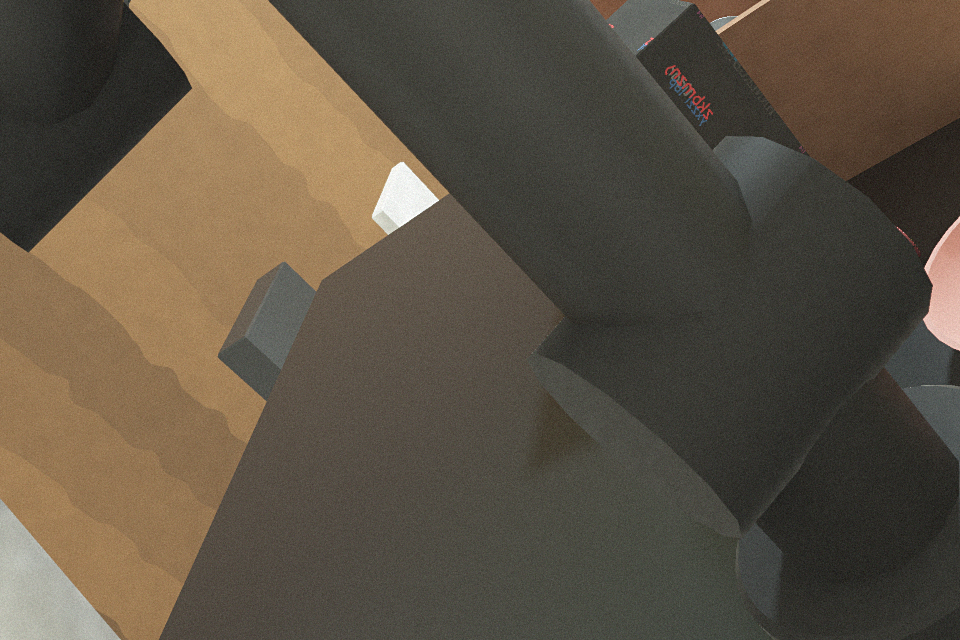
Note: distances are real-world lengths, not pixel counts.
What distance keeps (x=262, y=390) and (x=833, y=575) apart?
1968 mm

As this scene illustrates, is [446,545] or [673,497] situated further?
[446,545]

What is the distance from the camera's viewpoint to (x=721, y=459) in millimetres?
367

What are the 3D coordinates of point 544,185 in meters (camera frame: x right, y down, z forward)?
(0.019, -0.040, 0.353)

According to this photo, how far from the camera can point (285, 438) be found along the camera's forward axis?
3.380ft

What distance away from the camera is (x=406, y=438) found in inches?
33.98

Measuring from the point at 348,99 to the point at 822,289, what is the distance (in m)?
2.80

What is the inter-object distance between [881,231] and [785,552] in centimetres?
13.5

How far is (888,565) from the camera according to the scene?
0.42 meters

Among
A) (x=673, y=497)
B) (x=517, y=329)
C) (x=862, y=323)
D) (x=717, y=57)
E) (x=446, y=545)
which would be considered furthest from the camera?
(x=517, y=329)

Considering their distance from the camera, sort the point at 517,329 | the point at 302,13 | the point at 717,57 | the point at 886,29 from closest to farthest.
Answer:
the point at 302,13 < the point at 717,57 < the point at 886,29 < the point at 517,329

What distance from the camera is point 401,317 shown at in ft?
3.43

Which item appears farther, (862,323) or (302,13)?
(862,323)

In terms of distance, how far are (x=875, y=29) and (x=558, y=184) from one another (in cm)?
36.5

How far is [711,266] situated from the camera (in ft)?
1.22

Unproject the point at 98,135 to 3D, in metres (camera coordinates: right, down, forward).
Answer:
(-0.161, -0.078, 0.504)

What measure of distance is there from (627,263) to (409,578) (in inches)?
15.97

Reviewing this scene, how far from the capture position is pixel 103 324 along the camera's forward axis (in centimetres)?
298.0

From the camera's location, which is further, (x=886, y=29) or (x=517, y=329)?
(x=517, y=329)

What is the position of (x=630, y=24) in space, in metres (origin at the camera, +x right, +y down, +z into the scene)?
(0.076, -0.149, 0.599)

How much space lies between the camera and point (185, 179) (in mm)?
2982

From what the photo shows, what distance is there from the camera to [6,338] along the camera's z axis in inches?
114.46

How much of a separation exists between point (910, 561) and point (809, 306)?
112 millimetres
